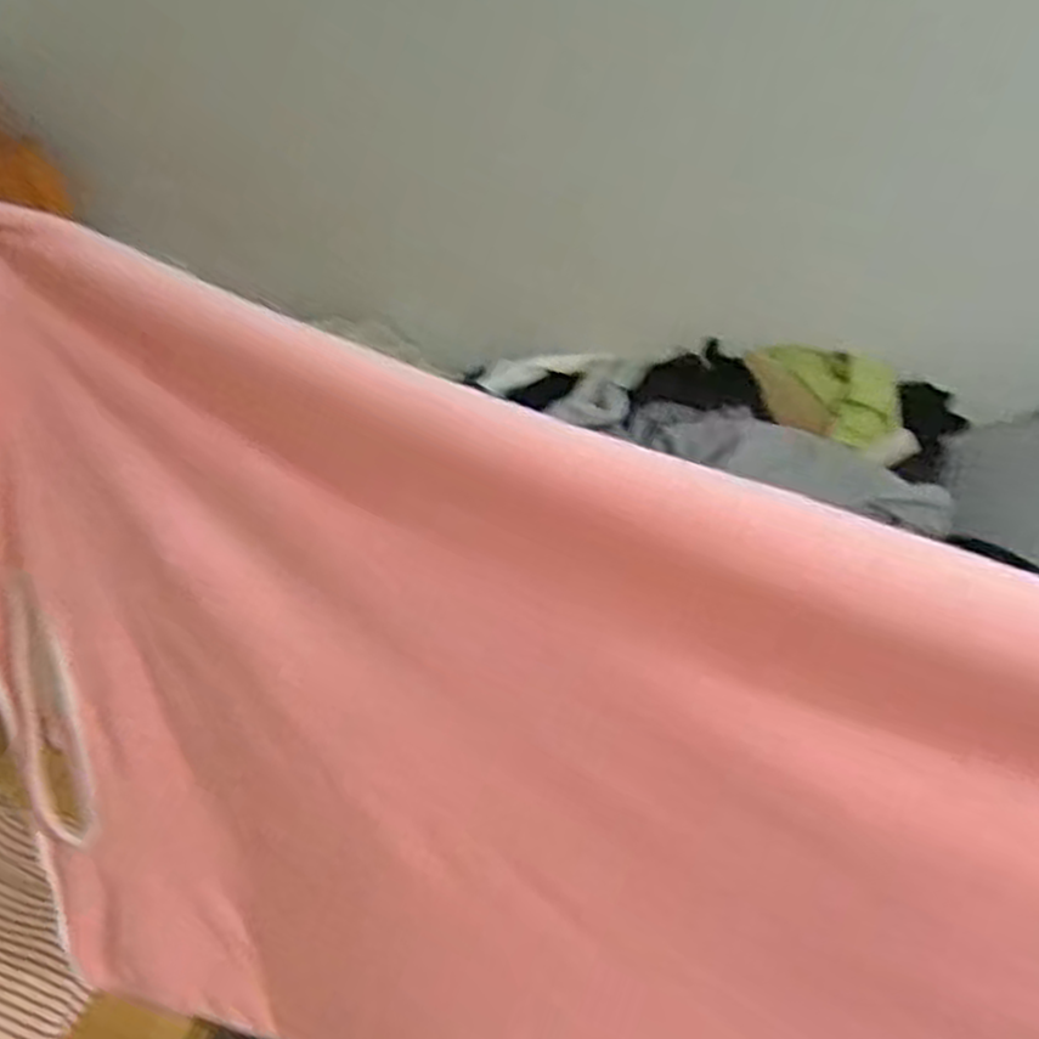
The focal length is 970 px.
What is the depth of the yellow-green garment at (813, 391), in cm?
146.4
